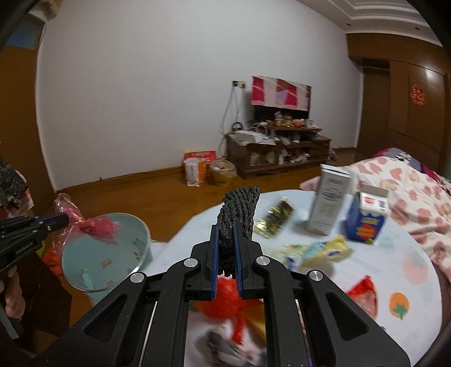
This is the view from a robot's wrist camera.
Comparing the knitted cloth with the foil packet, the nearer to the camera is the knitted cloth.
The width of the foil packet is 0.04 m.
